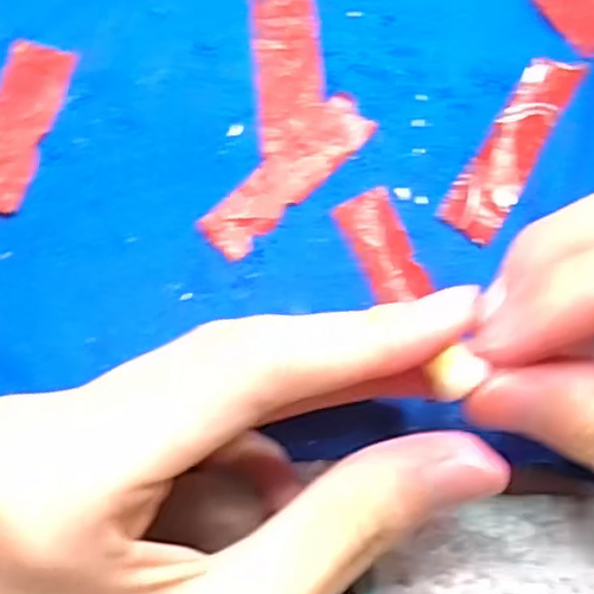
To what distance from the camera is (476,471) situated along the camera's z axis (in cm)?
14.2

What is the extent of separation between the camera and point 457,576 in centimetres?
18.4

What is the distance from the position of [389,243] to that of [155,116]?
0.261 feet

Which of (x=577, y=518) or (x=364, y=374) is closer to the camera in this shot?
(x=364, y=374)

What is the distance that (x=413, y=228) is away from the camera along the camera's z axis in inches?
8.49

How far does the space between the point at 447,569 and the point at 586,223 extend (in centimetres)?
9.1

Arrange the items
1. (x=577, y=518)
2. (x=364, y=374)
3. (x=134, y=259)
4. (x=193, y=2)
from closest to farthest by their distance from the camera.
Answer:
(x=364, y=374) → (x=577, y=518) → (x=134, y=259) → (x=193, y=2)

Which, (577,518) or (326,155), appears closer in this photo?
(577,518)

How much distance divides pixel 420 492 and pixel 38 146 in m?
0.15

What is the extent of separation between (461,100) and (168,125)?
88 mm

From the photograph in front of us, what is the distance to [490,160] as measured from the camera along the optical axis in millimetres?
219

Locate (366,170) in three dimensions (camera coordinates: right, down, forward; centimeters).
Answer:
(2.0, -3.7, 22.1)

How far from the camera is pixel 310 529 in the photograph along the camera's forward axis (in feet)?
0.48

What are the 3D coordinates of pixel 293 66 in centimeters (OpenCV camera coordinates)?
(-0.1, -7.0, 22.8)

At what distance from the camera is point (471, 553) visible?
0.614 feet

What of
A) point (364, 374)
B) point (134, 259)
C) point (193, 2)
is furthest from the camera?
point (193, 2)

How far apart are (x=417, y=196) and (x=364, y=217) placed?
17mm

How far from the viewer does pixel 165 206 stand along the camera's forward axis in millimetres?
217

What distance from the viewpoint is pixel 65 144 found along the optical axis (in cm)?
22.1

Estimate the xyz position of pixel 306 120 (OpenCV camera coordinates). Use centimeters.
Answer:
(0.3, -5.3, 22.4)

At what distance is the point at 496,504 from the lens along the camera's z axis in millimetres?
191

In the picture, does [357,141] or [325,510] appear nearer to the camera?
[325,510]
